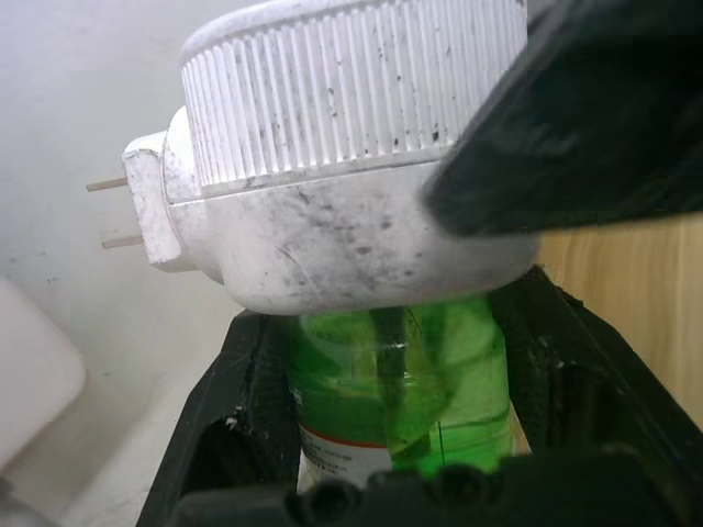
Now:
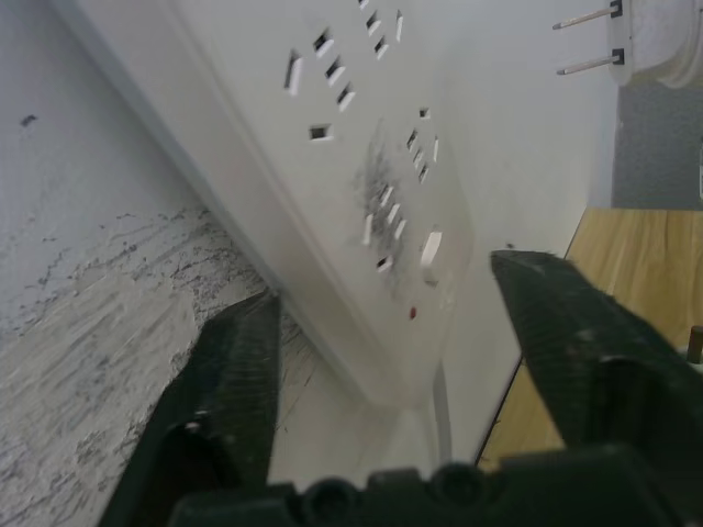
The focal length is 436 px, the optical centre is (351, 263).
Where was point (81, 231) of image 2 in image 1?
out of view
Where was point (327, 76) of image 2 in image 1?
out of view
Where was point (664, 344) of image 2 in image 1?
on the gripper
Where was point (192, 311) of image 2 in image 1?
out of view
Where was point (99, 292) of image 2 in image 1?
out of view
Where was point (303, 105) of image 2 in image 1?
out of view
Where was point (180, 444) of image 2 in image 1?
on the gripper
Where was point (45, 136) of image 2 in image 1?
out of view
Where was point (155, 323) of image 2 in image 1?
out of view
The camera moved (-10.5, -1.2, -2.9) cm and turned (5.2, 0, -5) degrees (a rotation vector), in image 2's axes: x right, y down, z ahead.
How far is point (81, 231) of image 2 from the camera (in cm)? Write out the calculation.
Match in image 1: out of view, so can't triangulate
Depth ≈ 8.0 cm
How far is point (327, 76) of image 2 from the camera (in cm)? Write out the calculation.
Match in image 1: out of view, so can't triangulate
Depth ≈ 8.8 cm
